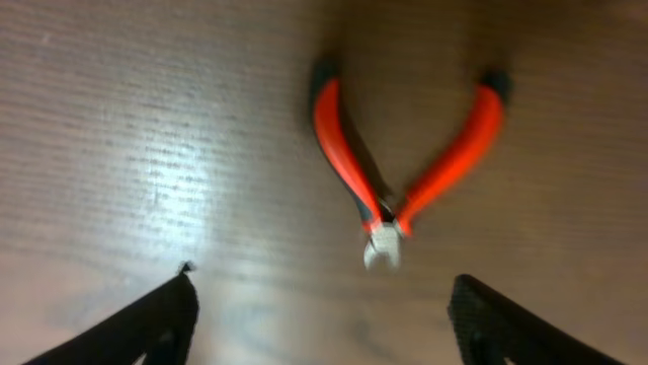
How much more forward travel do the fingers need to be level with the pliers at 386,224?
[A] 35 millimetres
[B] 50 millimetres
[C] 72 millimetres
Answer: C
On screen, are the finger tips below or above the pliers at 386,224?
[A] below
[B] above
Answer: A
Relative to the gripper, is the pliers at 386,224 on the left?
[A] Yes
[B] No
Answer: B
